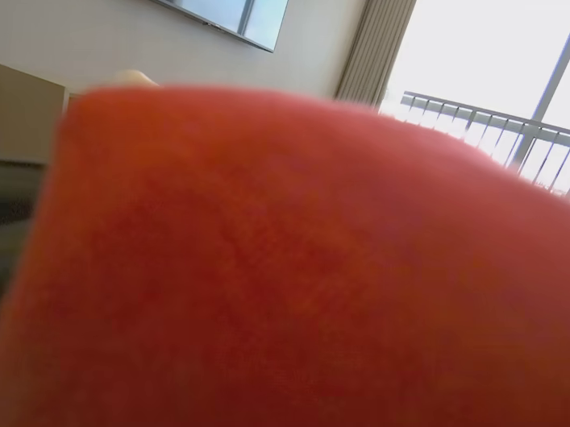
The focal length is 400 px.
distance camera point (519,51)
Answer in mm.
roughly 3086 mm
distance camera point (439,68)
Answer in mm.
roughly 3301 mm
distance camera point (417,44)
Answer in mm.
roughly 3308 mm
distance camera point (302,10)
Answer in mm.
roughly 2548 mm
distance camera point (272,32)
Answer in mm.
roughly 2222 mm
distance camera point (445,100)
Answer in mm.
roughly 3299 mm
